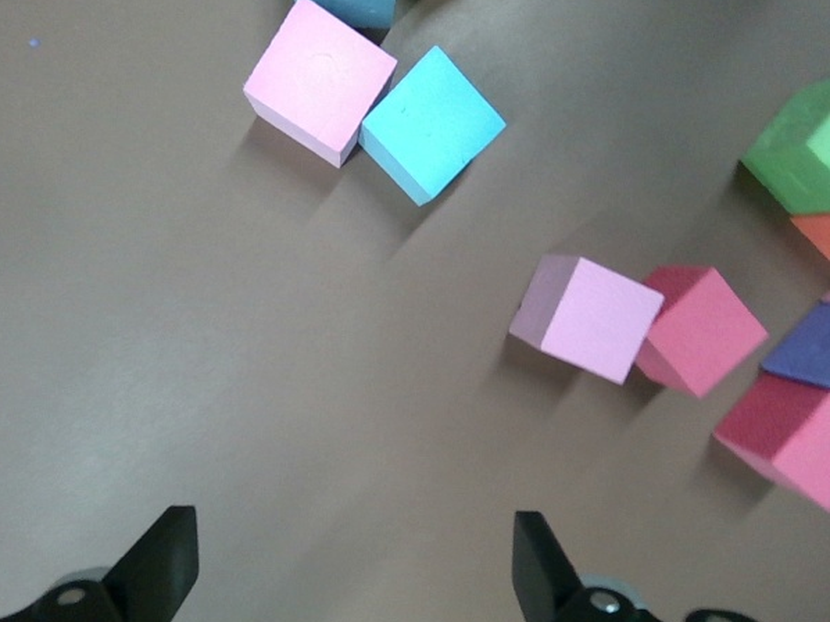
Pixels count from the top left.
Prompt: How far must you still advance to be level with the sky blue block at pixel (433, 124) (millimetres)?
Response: 152 mm

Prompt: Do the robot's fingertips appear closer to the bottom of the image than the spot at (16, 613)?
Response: no

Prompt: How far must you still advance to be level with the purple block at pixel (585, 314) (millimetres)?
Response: 164 mm

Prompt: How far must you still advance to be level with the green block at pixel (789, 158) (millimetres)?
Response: 191 mm

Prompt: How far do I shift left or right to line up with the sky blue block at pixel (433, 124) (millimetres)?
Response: 35 mm to the right

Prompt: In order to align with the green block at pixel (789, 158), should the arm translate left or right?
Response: right

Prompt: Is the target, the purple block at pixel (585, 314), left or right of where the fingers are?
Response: right

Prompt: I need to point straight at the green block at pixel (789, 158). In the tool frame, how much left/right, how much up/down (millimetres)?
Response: 265 mm to the right; 159 mm up

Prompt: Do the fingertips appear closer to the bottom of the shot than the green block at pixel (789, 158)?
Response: yes

